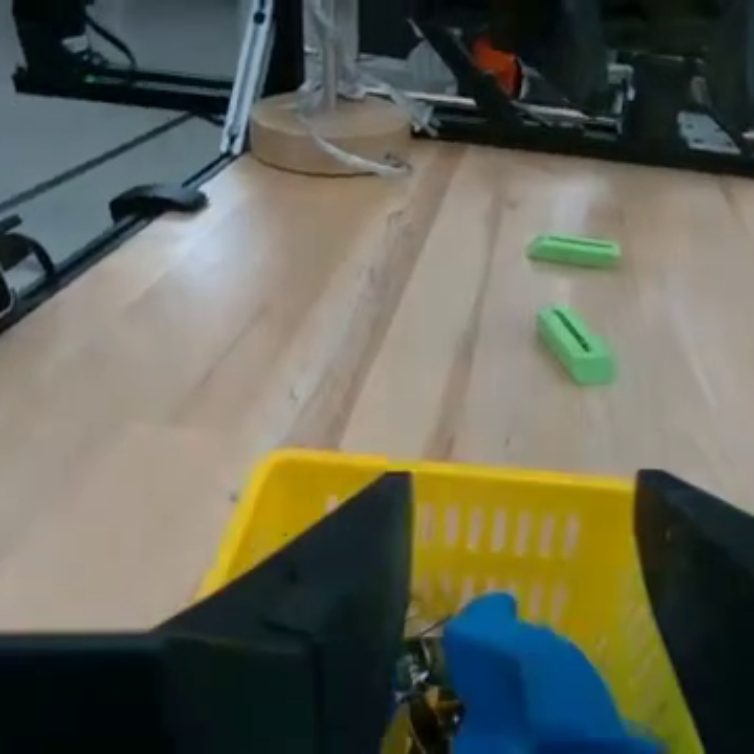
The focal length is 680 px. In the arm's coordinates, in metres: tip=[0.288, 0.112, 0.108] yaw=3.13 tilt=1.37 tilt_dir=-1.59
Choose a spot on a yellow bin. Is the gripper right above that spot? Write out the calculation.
Yellow bin: at (522, 533)
Spot straight below the gripper: (496, 721)
Gap right in the image ≈ 0.010 m
Gap up in the image ≈ 0.062 m
Image right, in the arm's axes = (cos(yaw), sin(yaw)) = (cos(3.13), sin(3.13)) = (-1.000, 0.012)
Image up, in the arm's axes = (-sin(yaw), cos(yaw)) = (-0.012, -1.000)
Move = gap right * image right + gap up * image up = 0.010 * (-1.000, 0.012) + 0.062 * (-0.012, -1.000) = (-0.011, -0.062) m
New position = tip + move = (0.288, 0.112) + (-0.011, -0.062) = (0.277, 0.050) m
Distance to move = sqrt((-0.011)^2 + (-0.062)^2) = 0.063 m
Lined up (within 0.02 m)? 0.063 >= 0.02, so no
